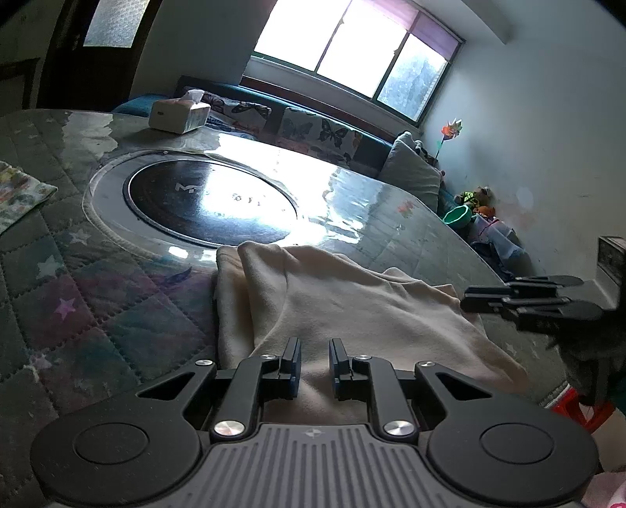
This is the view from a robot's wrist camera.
**Question:** Determine whether the surface at (464, 280) is located at a distance greater than 20 cm from the camera.
**Answer:** Yes.

**Question:** depth from camera for the green bowl
If something is missing from the image, reply "missing".
**Answer:** In camera coordinates, the green bowl has a depth of 210.6 cm.

**Question:** Locate a tissue box with one point. If something is missing from the image, reply "missing".
**Answer:** (179, 114)

**Question:** Locate the cream garment and estimate the distance from the camera (cm). If something is missing from the image, reply "missing".
**Answer:** (344, 304), 21.3 cm

